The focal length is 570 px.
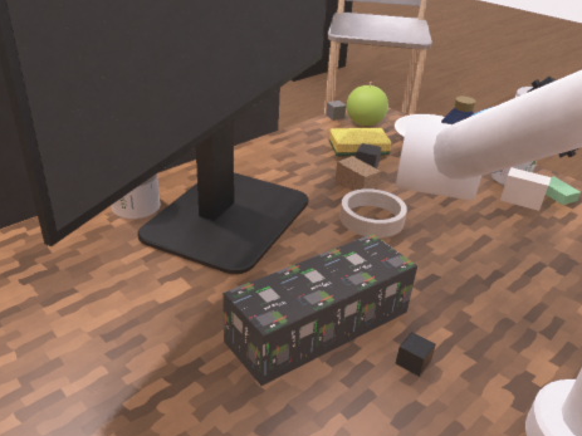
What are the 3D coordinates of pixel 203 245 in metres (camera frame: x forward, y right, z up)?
(0.730, -0.114, -0.036)

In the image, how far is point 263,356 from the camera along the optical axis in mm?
531

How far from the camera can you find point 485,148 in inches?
21.82

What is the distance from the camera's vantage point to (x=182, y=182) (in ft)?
2.898

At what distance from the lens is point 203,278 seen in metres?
0.690

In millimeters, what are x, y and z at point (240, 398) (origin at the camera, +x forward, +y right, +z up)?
(539, -49, -174)

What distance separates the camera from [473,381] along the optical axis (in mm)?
576

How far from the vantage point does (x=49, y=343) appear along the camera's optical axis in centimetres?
58.5

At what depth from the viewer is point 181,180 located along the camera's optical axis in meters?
0.890

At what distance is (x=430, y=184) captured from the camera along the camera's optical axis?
0.634m

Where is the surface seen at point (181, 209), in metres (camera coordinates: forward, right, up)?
(0.801, -0.155, 0.012)

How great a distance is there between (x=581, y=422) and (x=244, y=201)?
50.9cm

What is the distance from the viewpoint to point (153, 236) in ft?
2.429
